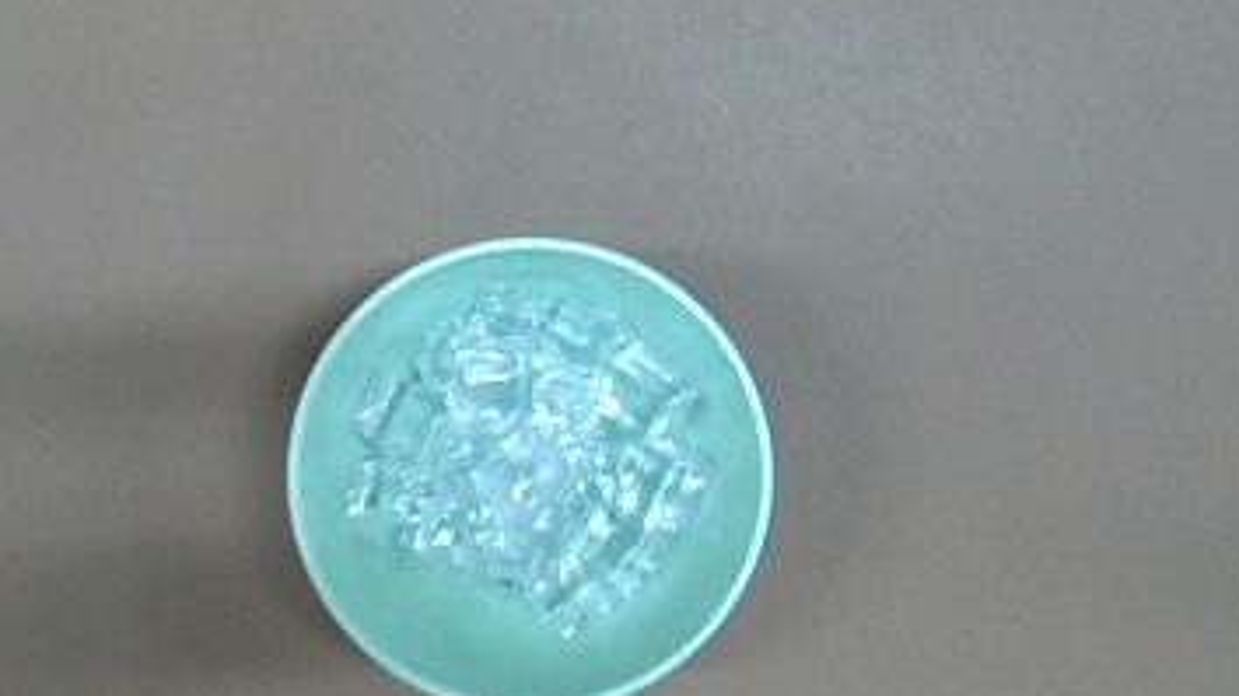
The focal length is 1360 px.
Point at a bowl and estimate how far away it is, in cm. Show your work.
Pixel: (449, 634)
Edges: (288, 475), (771, 475)
Apparent span = 771 - 288 = 483 px
Real span: about 13.5 cm
Distance from the camera = focal length * real span / apparent span = 1360 * 13.5 / 483 = 38.0 cm
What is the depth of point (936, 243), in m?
0.418
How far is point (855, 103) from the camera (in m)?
0.414
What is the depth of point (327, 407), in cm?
38.5
